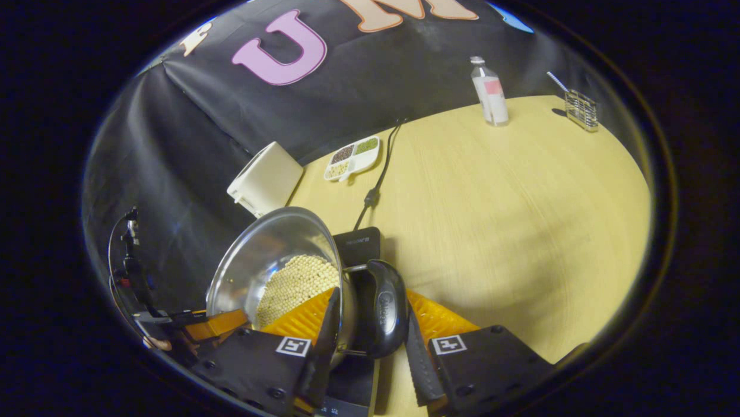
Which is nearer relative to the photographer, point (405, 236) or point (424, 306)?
point (424, 306)

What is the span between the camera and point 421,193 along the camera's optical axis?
1.048ft

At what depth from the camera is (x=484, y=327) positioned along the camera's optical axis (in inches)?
5.44

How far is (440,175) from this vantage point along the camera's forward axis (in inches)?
12.84

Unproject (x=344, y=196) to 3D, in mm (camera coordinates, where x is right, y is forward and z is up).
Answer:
(-57, 421, 29)

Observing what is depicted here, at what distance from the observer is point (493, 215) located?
22.4cm

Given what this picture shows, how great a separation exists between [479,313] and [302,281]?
0.22 m

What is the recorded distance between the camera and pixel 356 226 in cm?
32.6

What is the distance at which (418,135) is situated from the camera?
0.46m

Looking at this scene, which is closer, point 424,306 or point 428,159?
point 424,306

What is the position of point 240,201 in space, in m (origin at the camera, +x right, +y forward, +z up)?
(-0.359, 0.439, 0.025)

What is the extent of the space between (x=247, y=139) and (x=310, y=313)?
0.78 m

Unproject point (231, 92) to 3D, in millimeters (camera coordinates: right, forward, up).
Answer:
(-490, 417, 473)

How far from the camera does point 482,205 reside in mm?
244

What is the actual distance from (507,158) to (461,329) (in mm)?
329

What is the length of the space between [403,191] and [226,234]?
2.209ft

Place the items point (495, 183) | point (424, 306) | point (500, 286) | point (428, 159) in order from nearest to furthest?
point (424, 306), point (500, 286), point (495, 183), point (428, 159)

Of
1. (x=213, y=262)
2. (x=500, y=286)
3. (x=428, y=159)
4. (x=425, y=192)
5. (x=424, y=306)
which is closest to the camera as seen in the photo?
(x=424, y=306)

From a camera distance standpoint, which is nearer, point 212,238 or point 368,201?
point 368,201

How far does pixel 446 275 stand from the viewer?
0.21 metres

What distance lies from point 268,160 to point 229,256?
35.7 cm

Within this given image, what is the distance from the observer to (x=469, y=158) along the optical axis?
31.6 centimetres

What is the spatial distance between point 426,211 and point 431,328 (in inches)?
8.72
